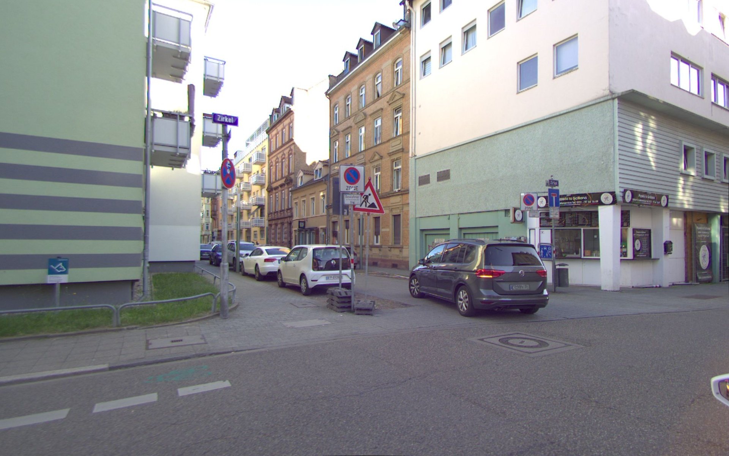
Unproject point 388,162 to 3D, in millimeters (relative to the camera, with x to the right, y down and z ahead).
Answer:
(1375, -4276, 24278)

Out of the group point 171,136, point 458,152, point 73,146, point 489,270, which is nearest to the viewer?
point 489,270

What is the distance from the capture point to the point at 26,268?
7.28m

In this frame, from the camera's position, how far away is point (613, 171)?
12549 mm

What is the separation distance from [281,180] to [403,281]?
104 ft

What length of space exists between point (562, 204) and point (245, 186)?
49453 mm

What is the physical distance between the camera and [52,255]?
748 cm

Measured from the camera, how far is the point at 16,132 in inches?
285

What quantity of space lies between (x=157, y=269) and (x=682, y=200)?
22202 millimetres

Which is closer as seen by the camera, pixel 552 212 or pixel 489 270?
pixel 489 270

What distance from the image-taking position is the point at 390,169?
2420 centimetres

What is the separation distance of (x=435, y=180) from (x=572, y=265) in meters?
8.14

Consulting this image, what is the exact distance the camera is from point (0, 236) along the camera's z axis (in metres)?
7.11

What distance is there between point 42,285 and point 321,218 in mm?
26414

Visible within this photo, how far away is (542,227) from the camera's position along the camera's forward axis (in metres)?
15.0

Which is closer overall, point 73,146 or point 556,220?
point 73,146

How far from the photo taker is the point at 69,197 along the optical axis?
7611 mm

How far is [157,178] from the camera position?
1661 centimetres

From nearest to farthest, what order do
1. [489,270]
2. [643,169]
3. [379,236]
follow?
[489,270] → [643,169] → [379,236]

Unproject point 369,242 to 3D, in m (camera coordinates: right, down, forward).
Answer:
(0.16, 0.80, 26.04)

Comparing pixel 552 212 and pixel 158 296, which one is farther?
pixel 552 212

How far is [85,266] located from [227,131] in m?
4.02

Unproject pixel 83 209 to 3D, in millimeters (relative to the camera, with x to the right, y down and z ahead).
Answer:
(-5888, -412, 7765)
